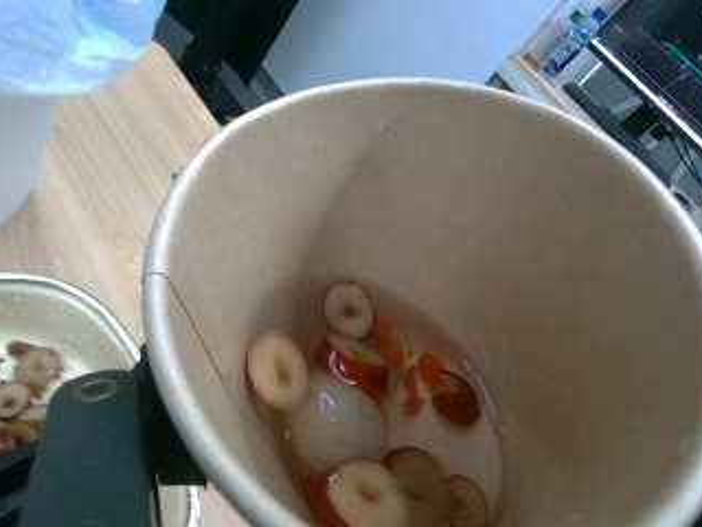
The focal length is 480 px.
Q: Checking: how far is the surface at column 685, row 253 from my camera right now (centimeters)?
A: 7.2 centimeters
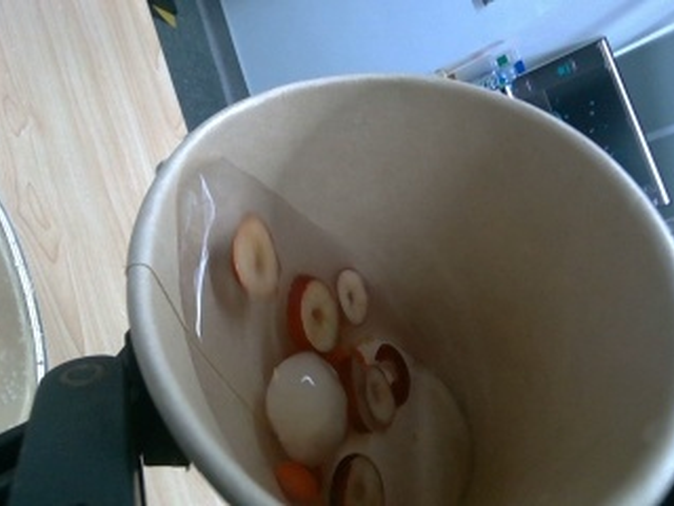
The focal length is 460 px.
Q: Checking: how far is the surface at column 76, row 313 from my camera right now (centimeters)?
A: 33.1 centimeters
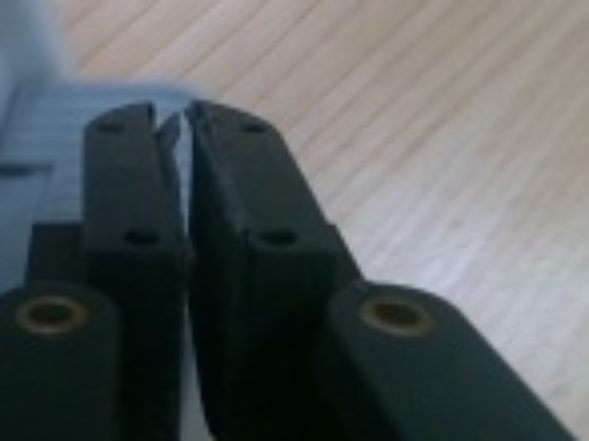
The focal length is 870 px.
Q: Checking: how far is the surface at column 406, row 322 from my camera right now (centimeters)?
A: 7.4 centimeters
